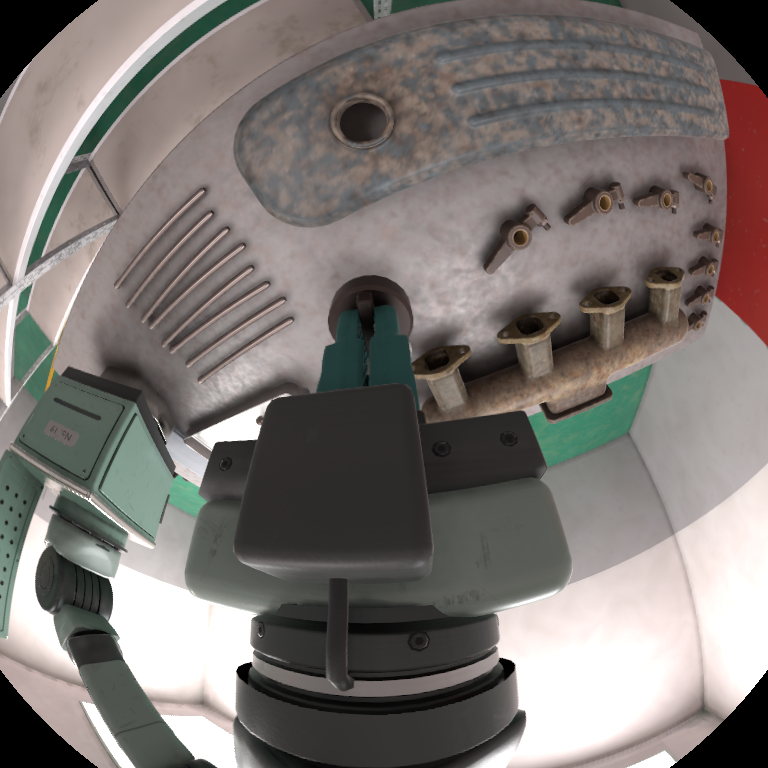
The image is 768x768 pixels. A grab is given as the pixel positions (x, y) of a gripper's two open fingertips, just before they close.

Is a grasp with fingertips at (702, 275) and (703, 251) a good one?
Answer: Yes

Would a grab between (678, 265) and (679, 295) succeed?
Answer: No

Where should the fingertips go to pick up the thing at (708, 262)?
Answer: [[698, 278], [700, 251]]

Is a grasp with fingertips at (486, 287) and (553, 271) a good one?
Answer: No

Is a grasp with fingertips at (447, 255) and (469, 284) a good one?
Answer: No

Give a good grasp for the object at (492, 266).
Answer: [[495, 217], [519, 252]]

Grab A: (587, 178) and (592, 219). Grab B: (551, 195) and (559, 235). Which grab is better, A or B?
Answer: A

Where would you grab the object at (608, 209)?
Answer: [[586, 179], [593, 219]]

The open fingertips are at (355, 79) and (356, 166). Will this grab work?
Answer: Yes

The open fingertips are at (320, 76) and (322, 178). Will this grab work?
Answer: No

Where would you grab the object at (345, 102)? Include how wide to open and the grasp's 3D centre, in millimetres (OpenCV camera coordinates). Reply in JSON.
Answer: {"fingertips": [[318, 134], [408, 112]], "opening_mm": 61, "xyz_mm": [-14, -171, 133]}

